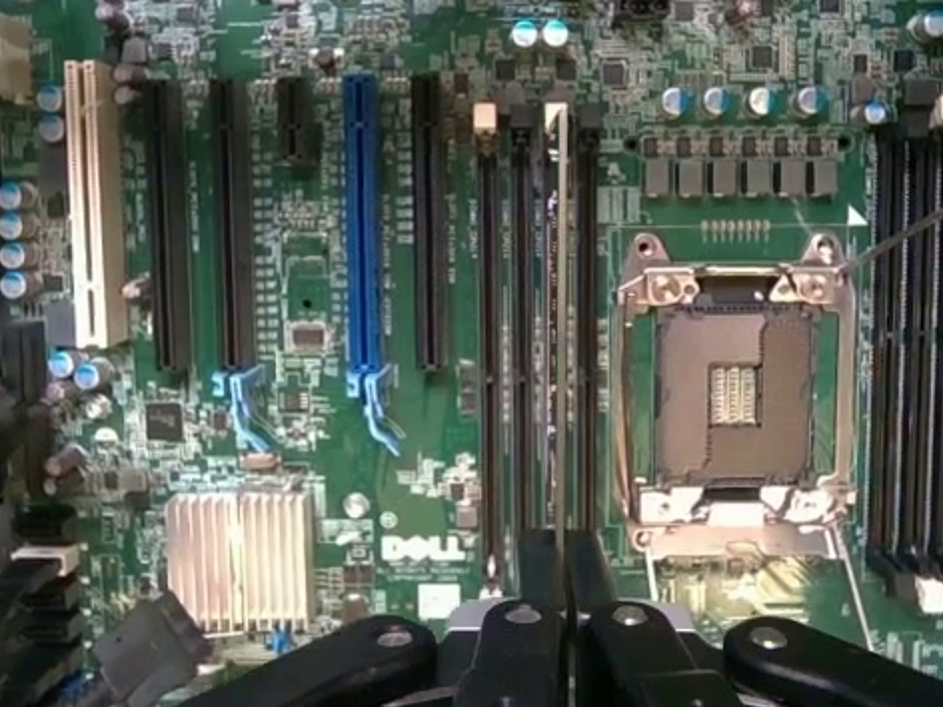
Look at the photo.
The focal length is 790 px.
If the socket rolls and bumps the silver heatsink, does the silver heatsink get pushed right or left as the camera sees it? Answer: Left
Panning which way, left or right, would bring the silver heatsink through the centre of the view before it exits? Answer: Left
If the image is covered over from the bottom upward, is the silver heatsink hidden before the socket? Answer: Yes
